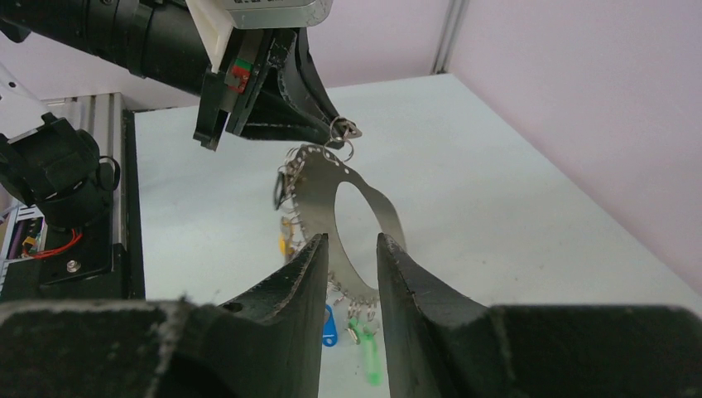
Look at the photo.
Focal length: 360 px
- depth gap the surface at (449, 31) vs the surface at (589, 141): 0.232 m
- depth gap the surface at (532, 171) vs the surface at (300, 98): 0.438 m
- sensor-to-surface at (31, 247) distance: 0.434 m
